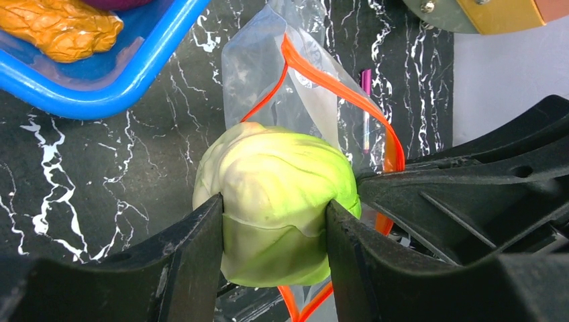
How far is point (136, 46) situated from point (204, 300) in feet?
0.613

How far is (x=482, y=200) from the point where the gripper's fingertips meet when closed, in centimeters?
11.2

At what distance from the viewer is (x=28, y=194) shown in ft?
0.892

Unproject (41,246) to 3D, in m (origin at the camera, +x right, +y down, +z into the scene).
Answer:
(-0.238, 0.083, 0.286)

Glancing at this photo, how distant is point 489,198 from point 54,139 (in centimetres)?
35.1

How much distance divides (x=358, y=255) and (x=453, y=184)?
0.100 meters

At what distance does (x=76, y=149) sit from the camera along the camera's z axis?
0.934 feet

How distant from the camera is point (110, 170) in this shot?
0.306 meters

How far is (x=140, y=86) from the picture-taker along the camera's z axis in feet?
0.636

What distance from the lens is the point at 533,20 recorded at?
0.400m

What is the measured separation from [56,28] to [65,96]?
0.378 feet

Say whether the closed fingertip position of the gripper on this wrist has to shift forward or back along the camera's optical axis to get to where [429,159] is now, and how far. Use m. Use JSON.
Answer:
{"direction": "forward", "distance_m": 0.019}

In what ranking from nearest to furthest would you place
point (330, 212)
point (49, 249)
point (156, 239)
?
1. point (156, 239)
2. point (330, 212)
3. point (49, 249)

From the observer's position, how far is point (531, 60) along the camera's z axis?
0.547 meters

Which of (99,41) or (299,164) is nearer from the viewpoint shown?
(299,164)

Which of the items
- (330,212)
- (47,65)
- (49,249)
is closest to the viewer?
(330,212)

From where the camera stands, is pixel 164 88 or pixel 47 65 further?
pixel 164 88

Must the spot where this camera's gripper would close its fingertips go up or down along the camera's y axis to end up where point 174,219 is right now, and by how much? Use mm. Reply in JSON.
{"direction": "down", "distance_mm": 49}

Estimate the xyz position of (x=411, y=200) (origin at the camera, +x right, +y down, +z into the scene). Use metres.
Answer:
(0.074, 0.021, 0.163)

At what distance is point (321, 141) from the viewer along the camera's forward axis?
0.483ft

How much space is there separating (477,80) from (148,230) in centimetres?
70.2

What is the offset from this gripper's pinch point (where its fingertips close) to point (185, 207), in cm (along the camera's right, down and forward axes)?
(-11.4, 3.6, 21.0)

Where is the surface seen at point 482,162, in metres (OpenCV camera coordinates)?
(0.115, -0.001, 0.162)

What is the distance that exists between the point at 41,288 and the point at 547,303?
61mm

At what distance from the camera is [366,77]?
0.472 meters

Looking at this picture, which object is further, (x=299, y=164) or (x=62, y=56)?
(x=62, y=56)

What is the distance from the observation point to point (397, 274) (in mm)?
56
